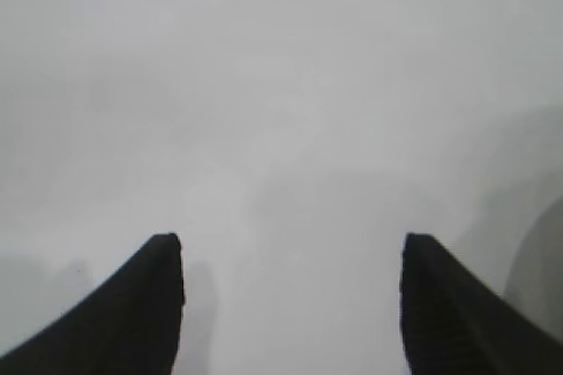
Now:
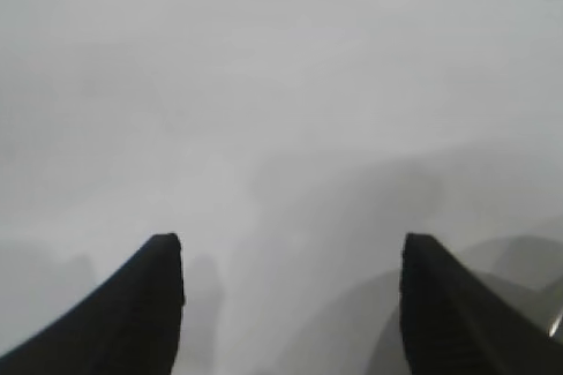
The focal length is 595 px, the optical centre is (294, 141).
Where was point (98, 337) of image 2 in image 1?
on the gripper
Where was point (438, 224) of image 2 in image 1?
hidden
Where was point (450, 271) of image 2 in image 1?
on the gripper
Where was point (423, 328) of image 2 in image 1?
on the gripper
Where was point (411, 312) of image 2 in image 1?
on the gripper
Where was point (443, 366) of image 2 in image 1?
on the gripper
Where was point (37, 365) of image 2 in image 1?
on the gripper
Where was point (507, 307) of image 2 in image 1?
on the gripper
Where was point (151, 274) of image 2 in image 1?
on the gripper
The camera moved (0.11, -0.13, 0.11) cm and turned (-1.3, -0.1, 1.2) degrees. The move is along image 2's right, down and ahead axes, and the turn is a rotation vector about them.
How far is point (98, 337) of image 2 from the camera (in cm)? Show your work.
Same point in image 1: it moves with the camera, so can't triangulate
Depth: about 8.2 cm
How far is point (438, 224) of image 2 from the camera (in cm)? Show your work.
Same point in image 1: hidden, so can't triangulate
Depth: about 30.4 cm
